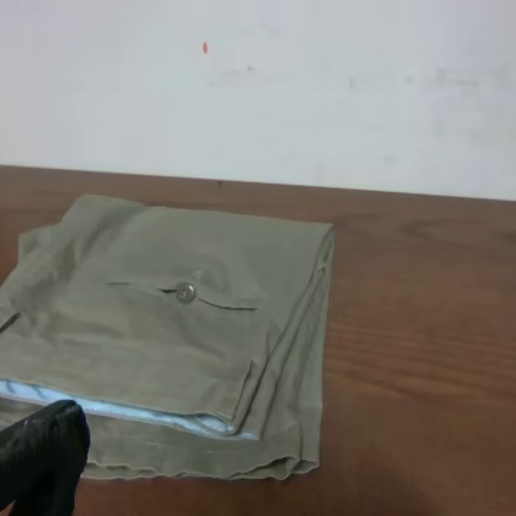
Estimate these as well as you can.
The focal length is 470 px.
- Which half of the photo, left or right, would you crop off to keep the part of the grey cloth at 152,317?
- right
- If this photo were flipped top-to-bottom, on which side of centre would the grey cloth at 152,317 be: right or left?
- left
